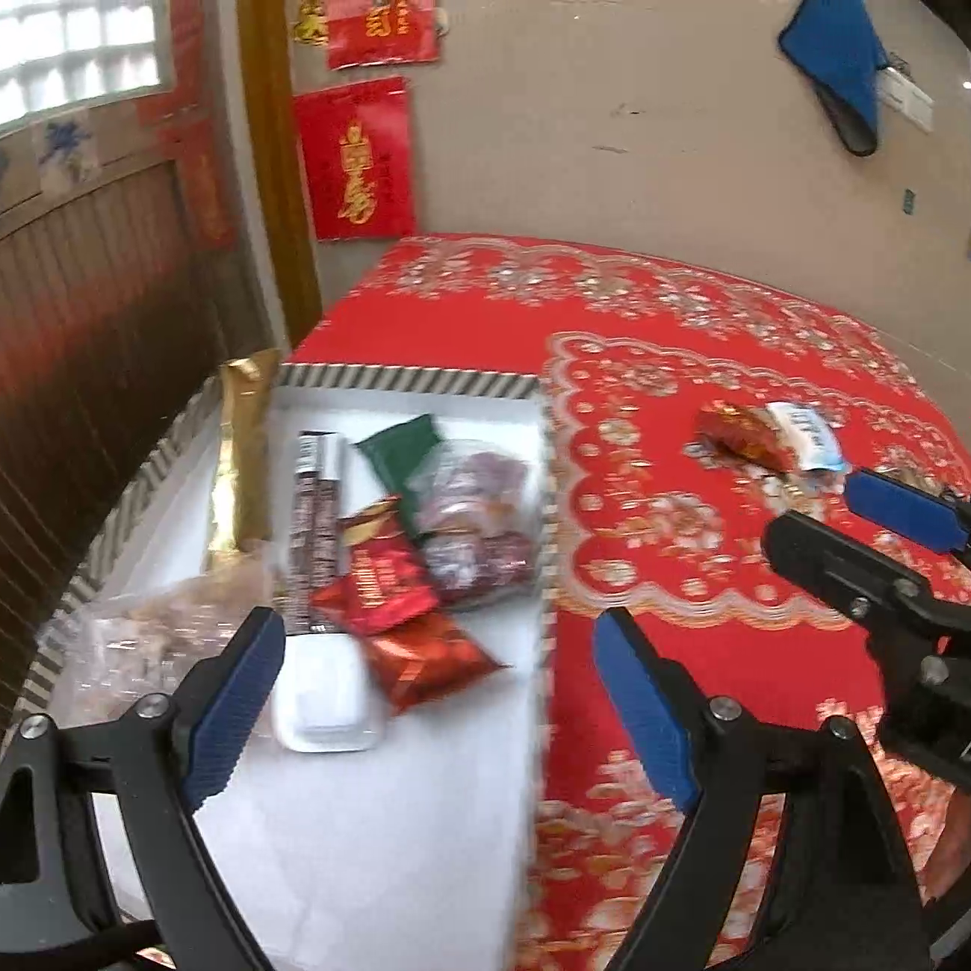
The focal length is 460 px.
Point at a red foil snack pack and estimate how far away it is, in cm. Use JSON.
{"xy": [387, 588], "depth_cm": 18.6}
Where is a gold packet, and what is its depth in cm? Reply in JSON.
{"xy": [241, 473], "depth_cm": 22.3}
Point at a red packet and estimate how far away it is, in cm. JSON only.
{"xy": [353, 129], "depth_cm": 50.4}
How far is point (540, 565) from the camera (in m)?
0.191
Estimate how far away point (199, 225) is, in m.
0.453
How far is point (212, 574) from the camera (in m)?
0.186
